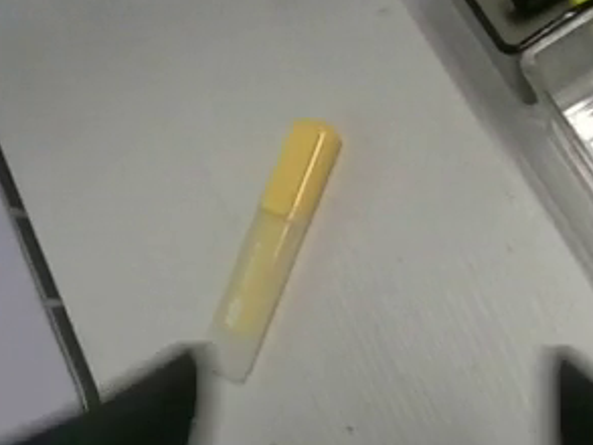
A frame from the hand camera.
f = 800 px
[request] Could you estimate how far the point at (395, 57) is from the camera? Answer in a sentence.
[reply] The point at (395, 57) sits about 360mm away.
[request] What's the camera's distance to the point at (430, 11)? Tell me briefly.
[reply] Approximately 358mm.
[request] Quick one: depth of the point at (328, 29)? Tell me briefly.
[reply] Looks like 376mm.
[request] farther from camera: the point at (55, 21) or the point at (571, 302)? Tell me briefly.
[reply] Probably the point at (55, 21).
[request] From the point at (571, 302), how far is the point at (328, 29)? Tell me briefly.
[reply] Looks like 169mm.
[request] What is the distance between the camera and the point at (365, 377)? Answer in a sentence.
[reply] That's 333mm.
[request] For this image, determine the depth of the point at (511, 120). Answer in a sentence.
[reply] The depth is 333mm.
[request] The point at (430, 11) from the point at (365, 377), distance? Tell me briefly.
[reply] Estimated: 166mm.
